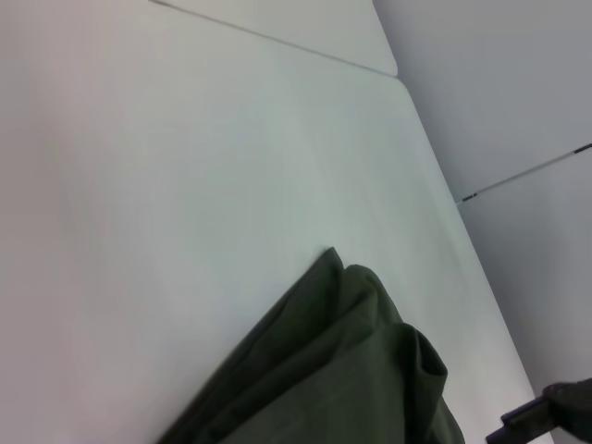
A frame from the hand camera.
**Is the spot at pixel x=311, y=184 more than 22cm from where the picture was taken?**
Yes

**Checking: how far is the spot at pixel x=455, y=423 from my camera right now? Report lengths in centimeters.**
54.0cm

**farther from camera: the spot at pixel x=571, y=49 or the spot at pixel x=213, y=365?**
The spot at pixel x=571, y=49

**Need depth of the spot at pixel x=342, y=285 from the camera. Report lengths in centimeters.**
47.4cm

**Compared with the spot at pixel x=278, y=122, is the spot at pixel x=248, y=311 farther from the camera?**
No

